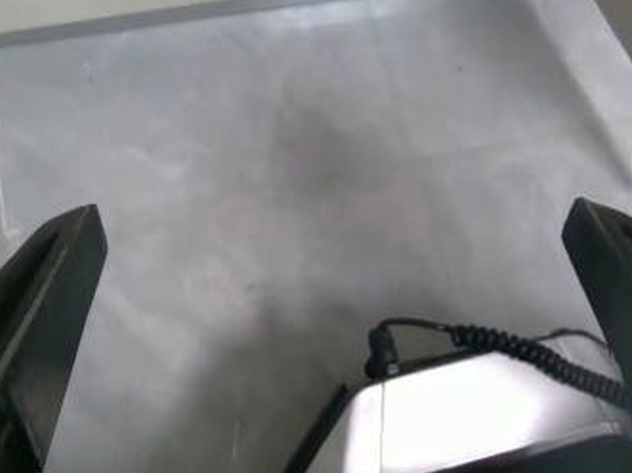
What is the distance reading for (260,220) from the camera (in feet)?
2.80

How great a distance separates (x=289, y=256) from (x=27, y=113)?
411mm

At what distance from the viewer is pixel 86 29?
0.87 metres

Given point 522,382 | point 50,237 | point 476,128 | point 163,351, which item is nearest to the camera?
point 50,237

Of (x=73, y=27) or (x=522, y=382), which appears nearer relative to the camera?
(x=522, y=382)

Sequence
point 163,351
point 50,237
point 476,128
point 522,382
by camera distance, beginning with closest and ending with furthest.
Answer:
point 50,237 < point 522,382 < point 163,351 < point 476,128

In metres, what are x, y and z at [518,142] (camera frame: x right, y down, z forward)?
(0.302, -0.141, 0.944)

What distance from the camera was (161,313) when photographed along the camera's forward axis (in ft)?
2.63

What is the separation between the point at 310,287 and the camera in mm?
839

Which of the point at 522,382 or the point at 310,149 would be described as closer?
the point at 522,382

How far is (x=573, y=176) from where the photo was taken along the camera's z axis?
941 millimetres

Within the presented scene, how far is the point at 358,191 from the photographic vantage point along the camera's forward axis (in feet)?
2.91

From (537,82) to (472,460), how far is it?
2.102 feet

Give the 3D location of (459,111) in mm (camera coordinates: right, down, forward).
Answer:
(213, -187, 944)

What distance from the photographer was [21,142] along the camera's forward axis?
0.83 metres

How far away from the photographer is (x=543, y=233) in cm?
90.8

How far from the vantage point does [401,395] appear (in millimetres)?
553

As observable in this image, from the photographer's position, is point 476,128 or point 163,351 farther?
point 476,128

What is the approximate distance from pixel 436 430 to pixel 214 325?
0.35 m

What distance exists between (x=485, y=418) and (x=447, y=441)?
41 mm

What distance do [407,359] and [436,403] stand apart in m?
0.06

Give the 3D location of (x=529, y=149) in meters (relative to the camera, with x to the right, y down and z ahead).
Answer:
(0.319, -0.130, 0.943)

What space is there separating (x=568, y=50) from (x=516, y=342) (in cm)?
61.5
